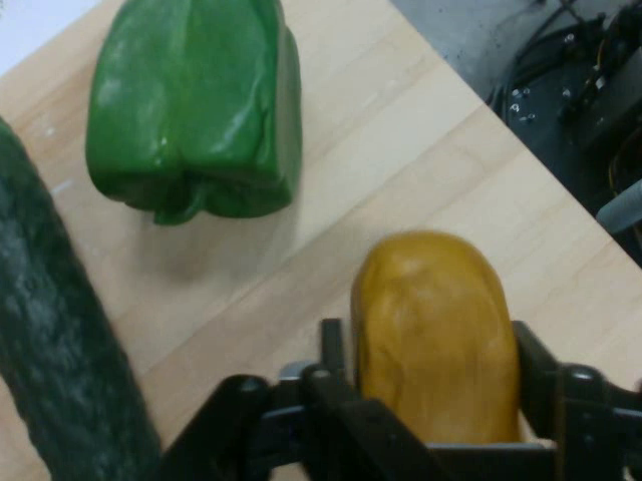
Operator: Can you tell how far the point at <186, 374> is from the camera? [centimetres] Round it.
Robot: Around 24 centimetres
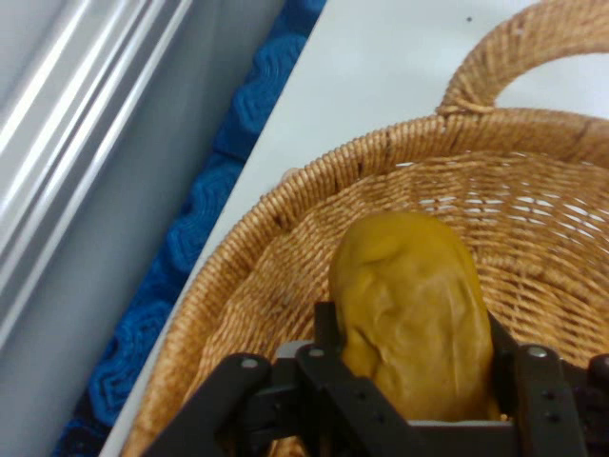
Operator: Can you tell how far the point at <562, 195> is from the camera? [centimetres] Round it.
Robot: Around 26 centimetres
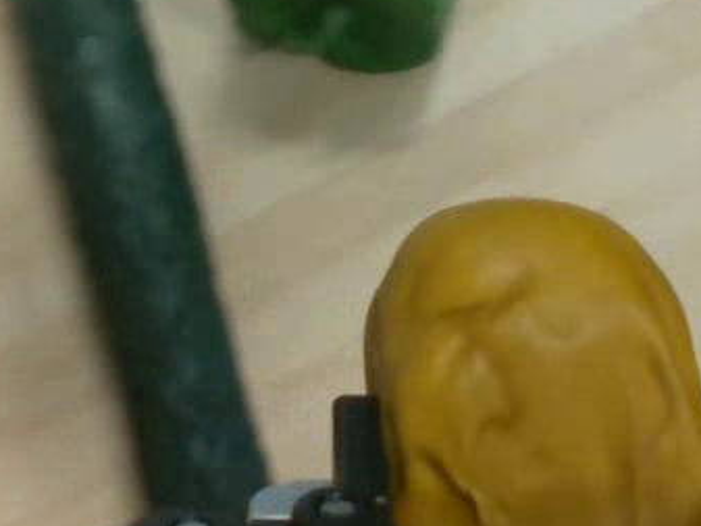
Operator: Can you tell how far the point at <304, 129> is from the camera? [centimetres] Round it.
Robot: Around 39 centimetres
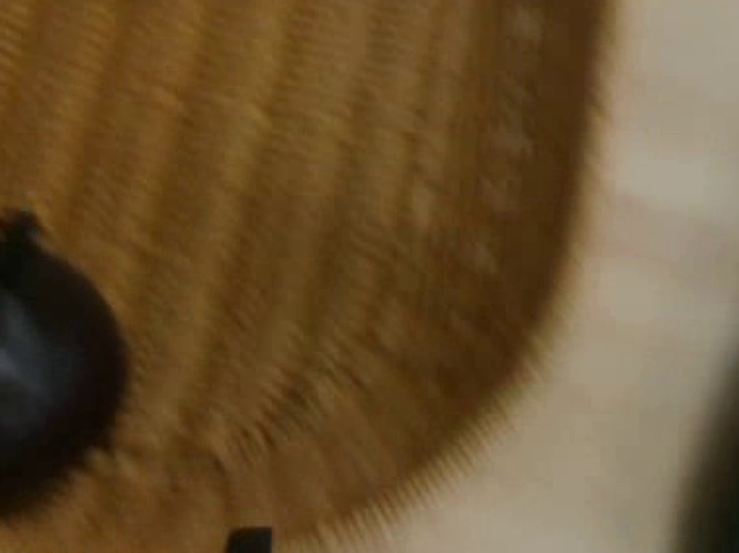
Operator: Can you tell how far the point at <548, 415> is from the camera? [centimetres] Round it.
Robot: Around 39 centimetres
